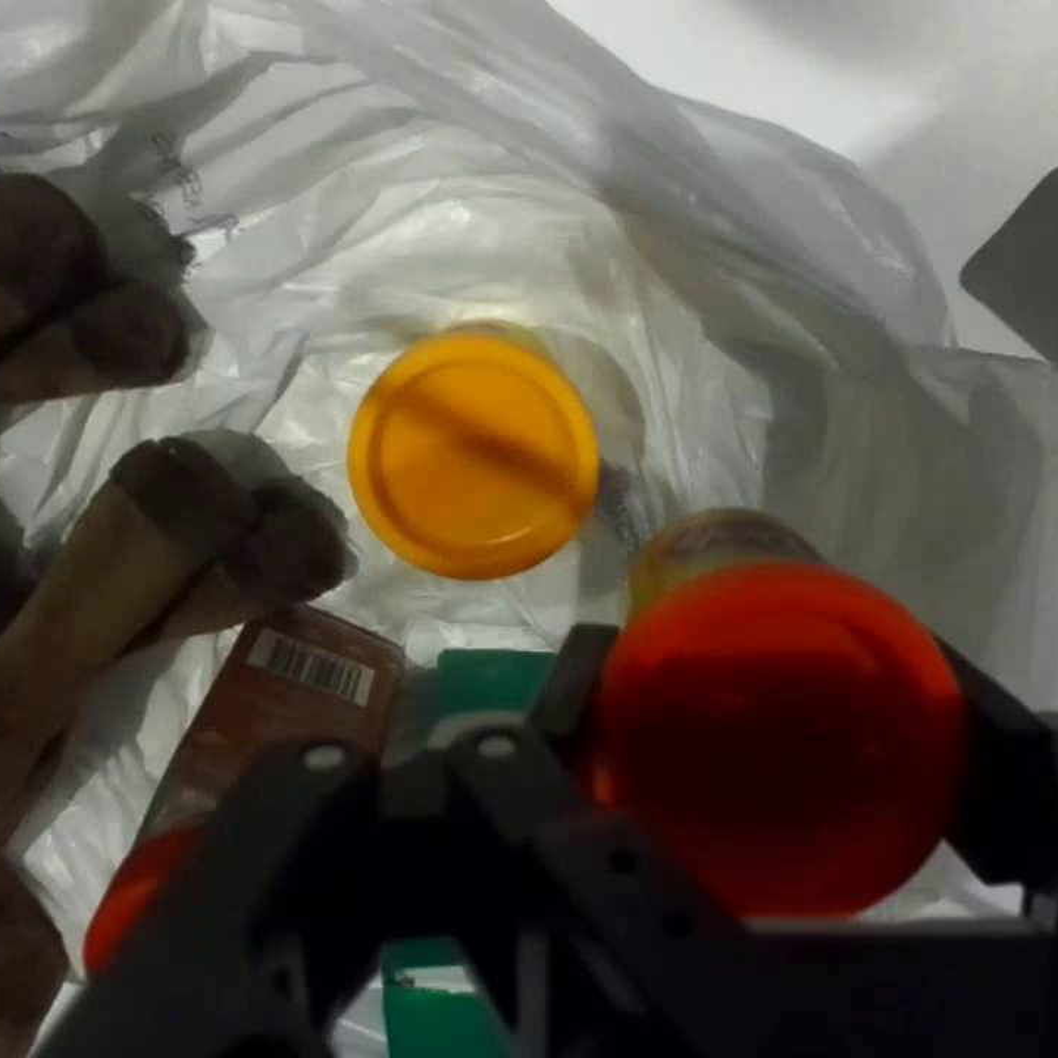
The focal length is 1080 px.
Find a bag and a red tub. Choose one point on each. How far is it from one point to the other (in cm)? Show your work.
Bag: at (487, 193), depth ≈ 23.9 cm
Red tub: at (779, 750), depth ≈ 14.2 cm
Gap across the image ≈ 11.3 cm
Depth gap = 23.9 − 14.2 = 9.7 cm
Total distance = √(gap across the image² + depth gap²) = √(11.3² + 9.7²) = 14.9 cm
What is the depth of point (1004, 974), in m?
0.090
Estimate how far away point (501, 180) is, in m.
0.237
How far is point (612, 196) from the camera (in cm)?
19.7
